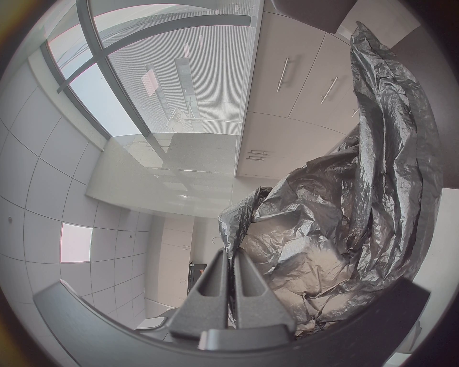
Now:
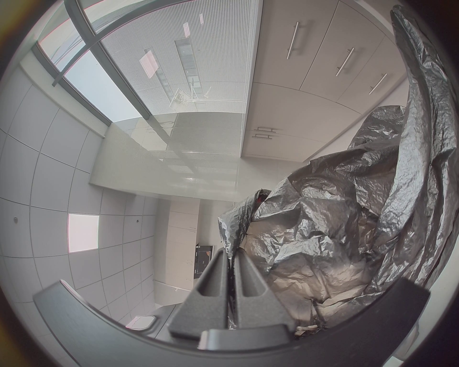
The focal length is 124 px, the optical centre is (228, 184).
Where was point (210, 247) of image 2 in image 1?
[204, 265]
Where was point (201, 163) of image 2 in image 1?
[197, 181]
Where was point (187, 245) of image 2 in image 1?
[180, 263]
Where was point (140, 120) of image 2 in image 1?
[139, 136]
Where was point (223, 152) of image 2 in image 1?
[218, 171]
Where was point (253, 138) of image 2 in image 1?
[247, 160]
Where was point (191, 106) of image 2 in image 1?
[189, 126]
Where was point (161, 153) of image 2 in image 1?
[157, 170]
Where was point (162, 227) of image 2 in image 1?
[155, 244]
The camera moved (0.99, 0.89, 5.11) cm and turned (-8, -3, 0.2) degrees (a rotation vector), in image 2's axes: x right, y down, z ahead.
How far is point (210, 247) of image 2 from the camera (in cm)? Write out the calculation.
Match in image 1: (204, 265)
Lens distortion: too large to triangulate
Estimated depth: about 259.9 cm
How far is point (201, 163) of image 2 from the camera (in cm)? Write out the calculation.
Match in image 1: (197, 181)
Lens distortion: small
Corrected for the turn = (197, 181) rotated by (8, 3, -0.2) degrees = (203, 164)
Disparity in x = 203 - 201 = 2 px, too small to triangulate
Estimated depth: about 119.3 cm
